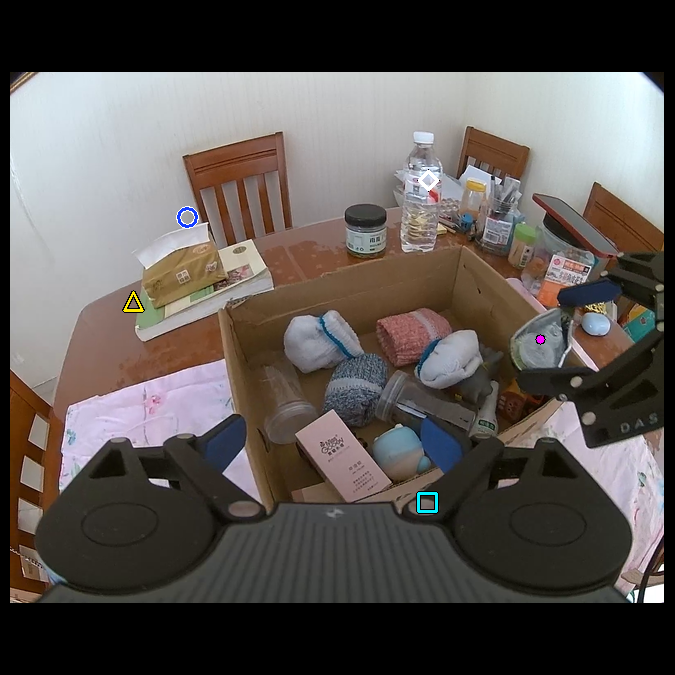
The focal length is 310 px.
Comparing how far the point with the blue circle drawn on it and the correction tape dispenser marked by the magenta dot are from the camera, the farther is the point with the blue circle drawn on it.
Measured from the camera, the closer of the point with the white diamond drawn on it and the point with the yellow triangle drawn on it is the point with the white diamond drawn on it.
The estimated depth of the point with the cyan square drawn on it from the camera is 60 millimetres.
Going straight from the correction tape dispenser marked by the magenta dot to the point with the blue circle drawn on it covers 1264 millimetres.
